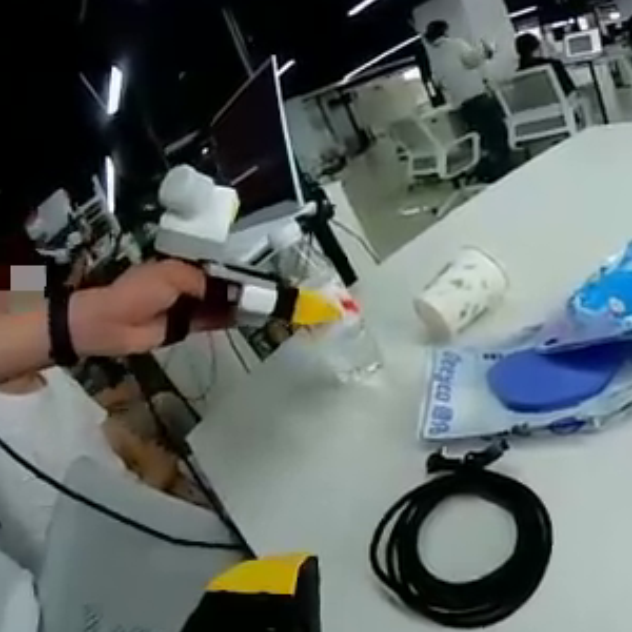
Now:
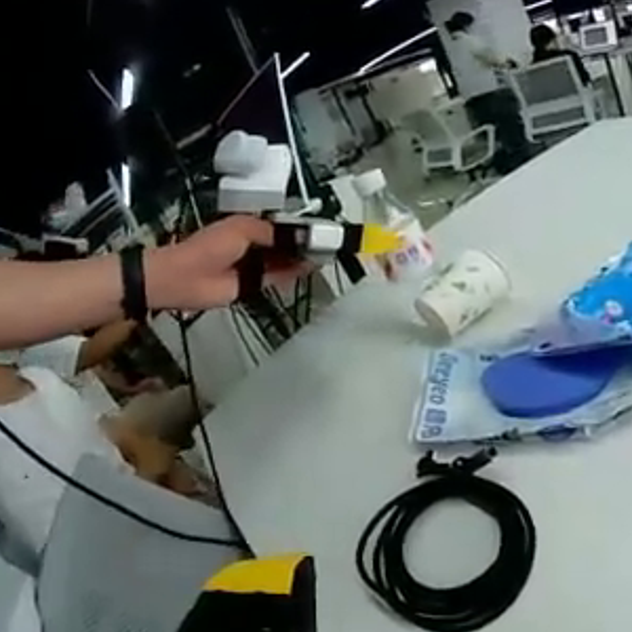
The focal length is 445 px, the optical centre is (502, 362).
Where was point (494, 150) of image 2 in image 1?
[478, 158]
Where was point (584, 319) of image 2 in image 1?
[591, 314]
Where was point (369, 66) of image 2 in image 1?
[354, 74]
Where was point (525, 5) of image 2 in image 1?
[509, 13]
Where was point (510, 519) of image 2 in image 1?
[526, 512]
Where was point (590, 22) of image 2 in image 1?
[575, 30]
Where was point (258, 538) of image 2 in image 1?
[259, 541]
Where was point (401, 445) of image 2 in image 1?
[408, 442]
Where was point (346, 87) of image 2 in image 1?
[330, 96]
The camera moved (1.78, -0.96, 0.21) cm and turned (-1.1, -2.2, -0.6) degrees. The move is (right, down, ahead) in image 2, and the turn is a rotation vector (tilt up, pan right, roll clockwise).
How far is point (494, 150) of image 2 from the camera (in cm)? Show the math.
Match in image 1: (478, 158)
Lens distortion: too large to triangulate
Estimated depth ≈ 297.7 cm
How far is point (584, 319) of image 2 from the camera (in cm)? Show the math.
Match in image 1: (591, 314)
Lens distortion: small
Without the rotation = (591, 314) rotated by (1.1, 2.2, 0.6) degrees = (610, 306)
Parallax in x = 610 - 584 = 26 px
Pixels from centre = 610 - 502 = 108 px
Depth = (focal length × move right - pixels from centre × move ahead) / parallax = (445 × 1.78 - 108 × 0.21) / 26 = (792.1 - 22.68) / 26 = 769.42 / 26 = 29.6 cm
